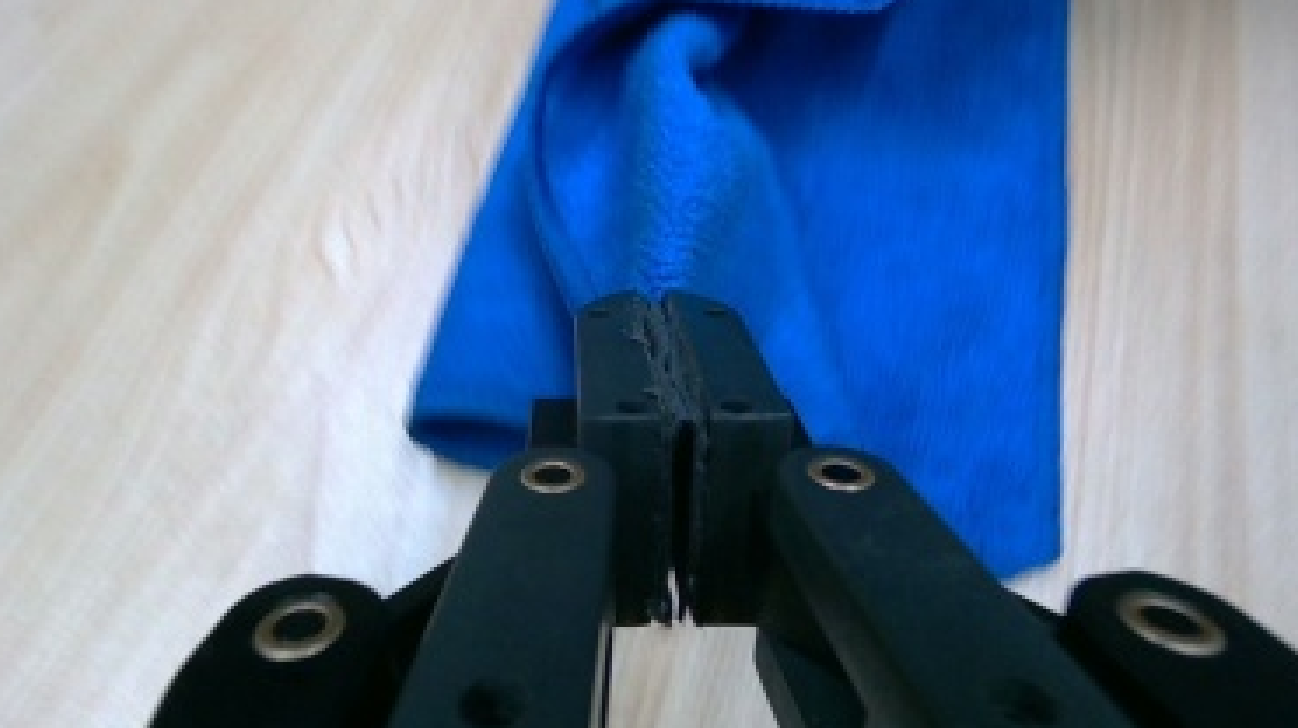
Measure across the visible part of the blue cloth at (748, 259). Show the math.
Real size ≈ 13.3 cm
Endpoints: (467, 253), (1062, 266)
Size in the image = √((1062 − 467)² + (266 − 253)²) = 595 px
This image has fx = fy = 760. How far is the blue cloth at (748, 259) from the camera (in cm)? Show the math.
Depth = focal length × real size / size in the image = 760 × 13.3 / 595 = 17.0 cm
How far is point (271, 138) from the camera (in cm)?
20.5
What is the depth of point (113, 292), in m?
0.184
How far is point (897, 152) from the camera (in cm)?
18.4
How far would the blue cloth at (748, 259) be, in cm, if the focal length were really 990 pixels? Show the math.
Depth = focal length × real size / size in the image = 990 × 13.3 / 595 = 22.1 cm
